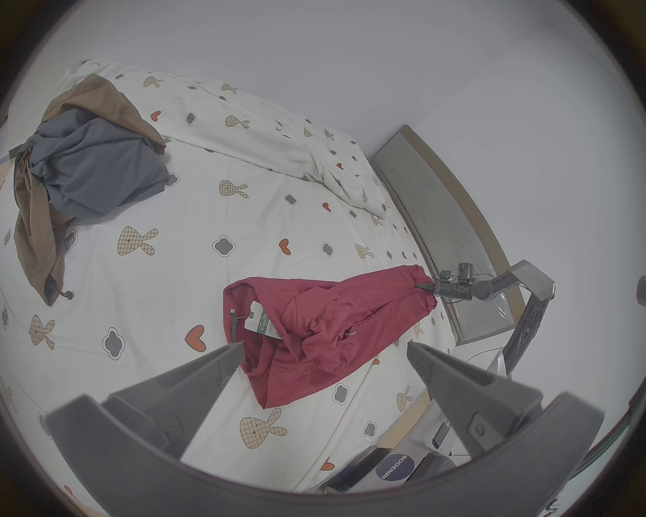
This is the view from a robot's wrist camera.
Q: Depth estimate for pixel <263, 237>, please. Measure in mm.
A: ~400 mm
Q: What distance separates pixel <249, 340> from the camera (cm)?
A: ~26.9 cm
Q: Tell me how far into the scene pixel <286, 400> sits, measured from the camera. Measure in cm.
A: ~24.5 cm
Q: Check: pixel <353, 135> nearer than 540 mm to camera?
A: no
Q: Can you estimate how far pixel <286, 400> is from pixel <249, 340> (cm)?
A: ~12.2 cm
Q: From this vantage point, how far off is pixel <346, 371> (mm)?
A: ~335 mm
